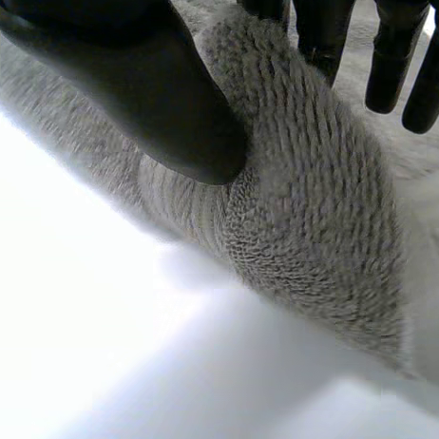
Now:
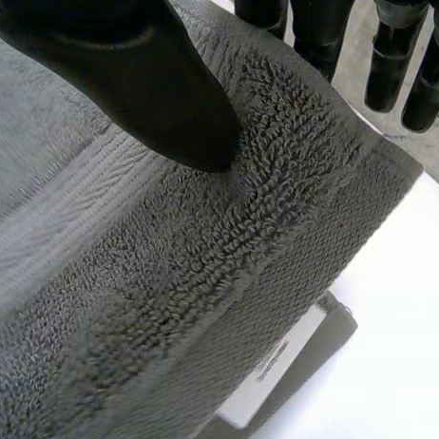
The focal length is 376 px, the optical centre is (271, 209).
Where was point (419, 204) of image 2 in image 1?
out of view
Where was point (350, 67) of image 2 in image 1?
out of view
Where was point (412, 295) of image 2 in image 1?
out of view
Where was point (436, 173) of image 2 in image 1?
out of view
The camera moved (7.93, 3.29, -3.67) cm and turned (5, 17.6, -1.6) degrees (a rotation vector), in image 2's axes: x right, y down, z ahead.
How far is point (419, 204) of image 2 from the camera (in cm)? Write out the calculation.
Same point in image 1: out of view, so can't triangulate
Depth ≈ 51.2 cm
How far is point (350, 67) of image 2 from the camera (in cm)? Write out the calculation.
Same point in image 1: out of view, so can't triangulate
Depth ≈ 65.5 cm
